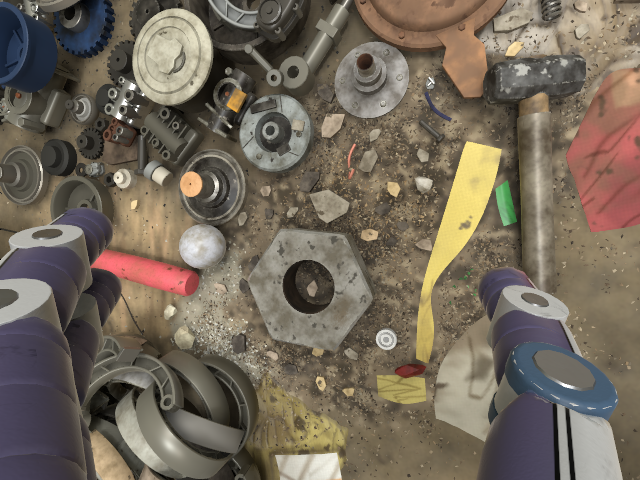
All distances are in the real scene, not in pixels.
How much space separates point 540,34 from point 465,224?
222 millimetres

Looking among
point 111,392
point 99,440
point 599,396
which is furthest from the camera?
point 111,392

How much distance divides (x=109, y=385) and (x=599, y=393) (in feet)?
1.940

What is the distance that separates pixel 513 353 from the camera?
0.265ft

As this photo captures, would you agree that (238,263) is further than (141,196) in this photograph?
No

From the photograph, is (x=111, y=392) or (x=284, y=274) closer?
(x=284, y=274)

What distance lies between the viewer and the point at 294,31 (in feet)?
1.440

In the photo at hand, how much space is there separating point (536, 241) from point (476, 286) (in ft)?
0.272

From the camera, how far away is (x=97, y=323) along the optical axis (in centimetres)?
10.6

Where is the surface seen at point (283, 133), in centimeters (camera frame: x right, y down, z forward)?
(-4.8, -13.9, 45.1)

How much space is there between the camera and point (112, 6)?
1.749 ft

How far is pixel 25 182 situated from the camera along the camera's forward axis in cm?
57.7

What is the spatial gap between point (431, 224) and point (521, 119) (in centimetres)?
14.4

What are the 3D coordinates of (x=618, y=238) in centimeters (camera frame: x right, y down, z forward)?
(32.1, -0.2, 37.2)

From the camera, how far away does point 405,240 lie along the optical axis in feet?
1.416

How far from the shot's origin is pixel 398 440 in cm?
44.7

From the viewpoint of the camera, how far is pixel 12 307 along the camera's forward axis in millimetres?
63

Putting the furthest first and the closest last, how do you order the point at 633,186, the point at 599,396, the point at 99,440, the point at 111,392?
the point at 111,392 → the point at 99,440 → the point at 633,186 → the point at 599,396

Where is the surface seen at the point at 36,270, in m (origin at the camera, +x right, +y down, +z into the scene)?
(-0.062, 0.007, 0.076)

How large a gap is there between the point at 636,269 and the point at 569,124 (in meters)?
0.171

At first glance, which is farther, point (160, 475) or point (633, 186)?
point (160, 475)

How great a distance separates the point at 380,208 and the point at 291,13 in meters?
0.245

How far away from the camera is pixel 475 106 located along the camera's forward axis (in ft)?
1.324
